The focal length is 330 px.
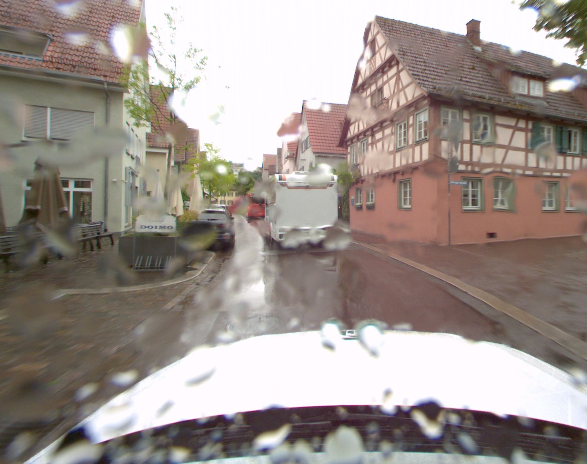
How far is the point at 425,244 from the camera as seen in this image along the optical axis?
450 inches

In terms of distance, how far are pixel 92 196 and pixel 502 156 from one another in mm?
19200

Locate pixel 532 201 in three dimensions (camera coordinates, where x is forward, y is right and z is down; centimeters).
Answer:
(1208, 992, -119)

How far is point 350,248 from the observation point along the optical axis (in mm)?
11321

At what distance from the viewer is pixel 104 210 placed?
15479mm

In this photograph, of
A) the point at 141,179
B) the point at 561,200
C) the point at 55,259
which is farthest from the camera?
the point at 141,179

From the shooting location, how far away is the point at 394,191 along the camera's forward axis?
14.3 metres

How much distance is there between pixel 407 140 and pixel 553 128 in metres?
6.58

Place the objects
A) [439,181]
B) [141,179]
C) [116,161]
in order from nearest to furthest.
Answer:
[439,181], [116,161], [141,179]

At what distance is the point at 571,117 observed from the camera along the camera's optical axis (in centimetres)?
1176

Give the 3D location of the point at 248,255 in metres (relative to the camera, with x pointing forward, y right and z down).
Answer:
(11.17, -1.34, 0.71)

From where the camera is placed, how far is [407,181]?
13.4 meters

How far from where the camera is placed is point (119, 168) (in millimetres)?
15506

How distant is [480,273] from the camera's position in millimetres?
6558

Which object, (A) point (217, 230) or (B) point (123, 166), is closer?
(A) point (217, 230)

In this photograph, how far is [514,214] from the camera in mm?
11930

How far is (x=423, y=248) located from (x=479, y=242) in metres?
2.95

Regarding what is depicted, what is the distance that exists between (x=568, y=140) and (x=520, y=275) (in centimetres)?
1060

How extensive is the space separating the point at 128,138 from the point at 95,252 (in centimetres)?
819

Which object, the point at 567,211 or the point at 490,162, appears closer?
the point at 490,162

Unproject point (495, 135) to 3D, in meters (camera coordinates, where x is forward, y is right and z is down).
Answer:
(11.62, 8.02, -3.74)

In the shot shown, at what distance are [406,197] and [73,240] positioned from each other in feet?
40.8
